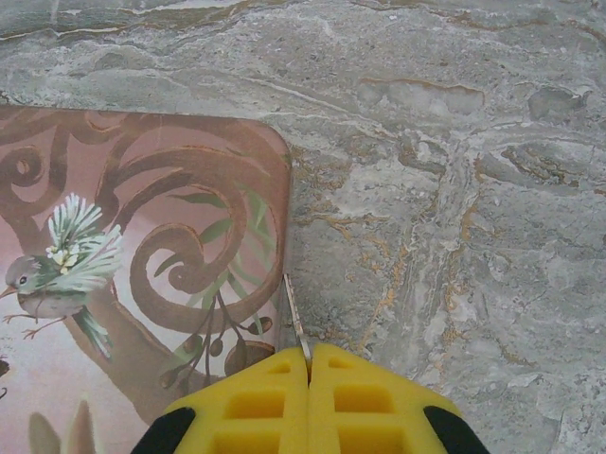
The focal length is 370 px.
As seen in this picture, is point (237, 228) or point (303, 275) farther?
point (303, 275)

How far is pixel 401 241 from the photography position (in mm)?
185

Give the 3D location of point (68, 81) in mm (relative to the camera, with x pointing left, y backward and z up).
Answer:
(135, -209, 83)

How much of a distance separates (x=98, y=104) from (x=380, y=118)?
156mm

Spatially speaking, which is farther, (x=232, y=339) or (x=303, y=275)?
(x=303, y=275)

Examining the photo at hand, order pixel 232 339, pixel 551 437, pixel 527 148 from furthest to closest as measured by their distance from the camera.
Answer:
1. pixel 527 148
2. pixel 551 437
3. pixel 232 339

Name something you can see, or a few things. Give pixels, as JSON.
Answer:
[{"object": "key", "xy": [295, 317]}]

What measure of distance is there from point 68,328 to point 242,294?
0.05 metres

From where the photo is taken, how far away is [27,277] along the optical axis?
0.10 metres

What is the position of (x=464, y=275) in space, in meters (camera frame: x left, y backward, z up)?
(-0.078, -0.180, -0.024)

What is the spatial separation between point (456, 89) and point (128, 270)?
189 mm

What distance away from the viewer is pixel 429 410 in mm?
62

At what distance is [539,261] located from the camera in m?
0.18

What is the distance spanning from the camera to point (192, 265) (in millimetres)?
105

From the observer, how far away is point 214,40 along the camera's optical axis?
0.700ft

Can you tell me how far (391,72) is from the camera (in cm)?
20.7

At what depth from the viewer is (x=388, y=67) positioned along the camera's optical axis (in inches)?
8.18

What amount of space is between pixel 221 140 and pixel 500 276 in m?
0.15
